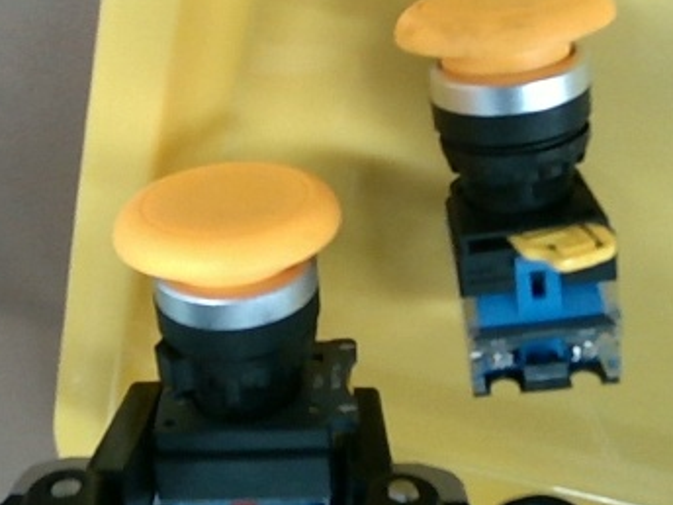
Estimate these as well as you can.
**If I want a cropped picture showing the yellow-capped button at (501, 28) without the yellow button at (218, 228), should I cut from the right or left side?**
left

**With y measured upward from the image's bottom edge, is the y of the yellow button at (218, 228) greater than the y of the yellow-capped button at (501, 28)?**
no

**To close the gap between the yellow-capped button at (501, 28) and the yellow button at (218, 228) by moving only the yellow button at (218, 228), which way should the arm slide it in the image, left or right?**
right

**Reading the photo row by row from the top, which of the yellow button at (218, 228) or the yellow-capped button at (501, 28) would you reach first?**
the yellow-capped button

